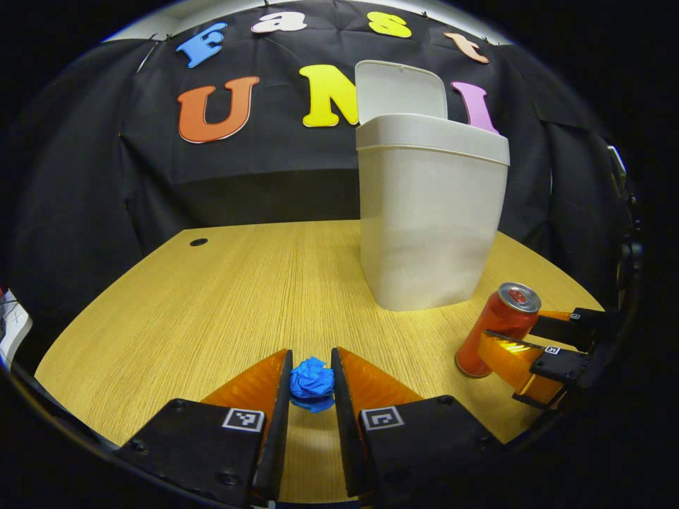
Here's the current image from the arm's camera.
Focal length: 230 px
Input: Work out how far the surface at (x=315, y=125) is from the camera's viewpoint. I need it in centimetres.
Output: ~55.8 cm.
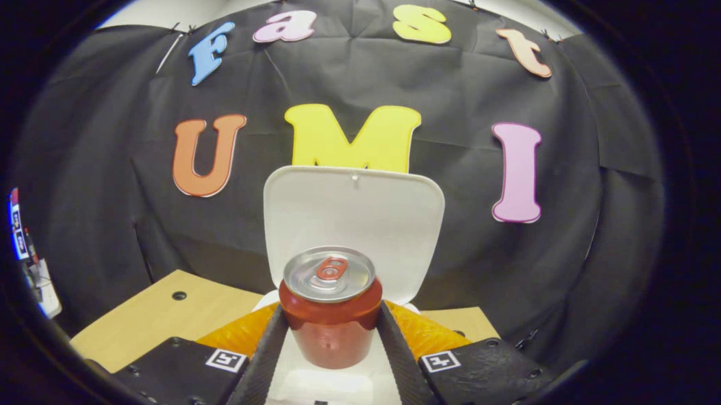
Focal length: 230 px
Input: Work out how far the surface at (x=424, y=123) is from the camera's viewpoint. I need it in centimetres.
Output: ~50.8 cm.
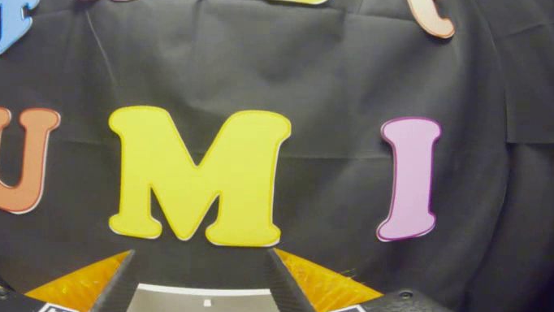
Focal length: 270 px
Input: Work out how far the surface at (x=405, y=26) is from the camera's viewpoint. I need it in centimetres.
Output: ~52.7 cm.
